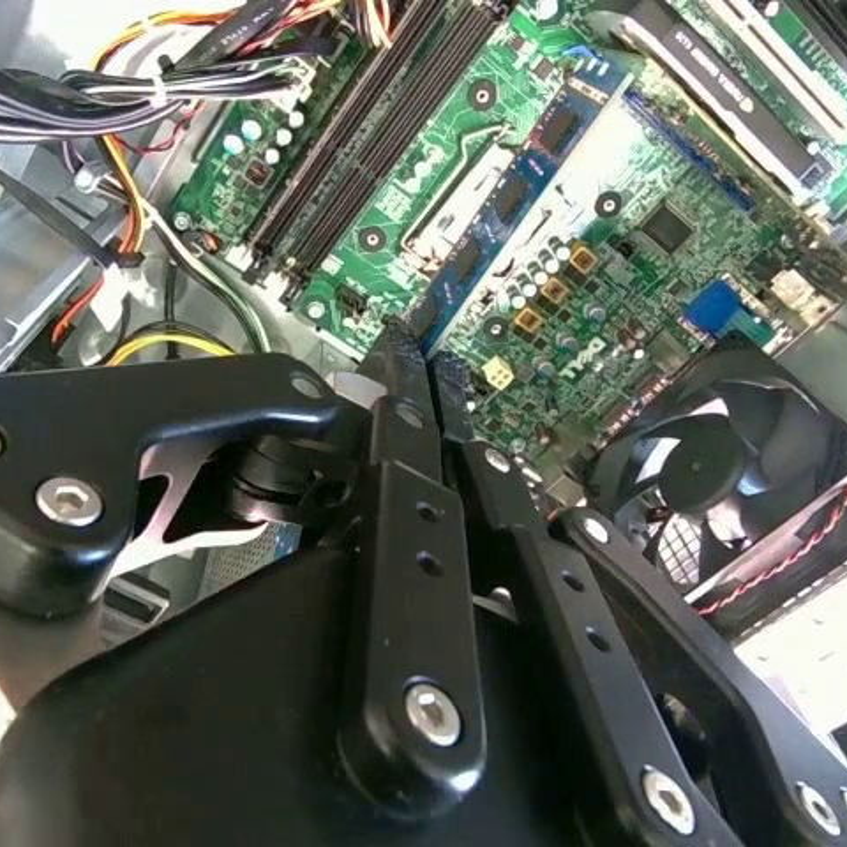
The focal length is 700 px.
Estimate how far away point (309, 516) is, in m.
0.11
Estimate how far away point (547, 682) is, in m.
0.08
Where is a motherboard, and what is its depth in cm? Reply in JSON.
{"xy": [590, 189], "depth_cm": 30.5}
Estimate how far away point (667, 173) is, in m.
0.30
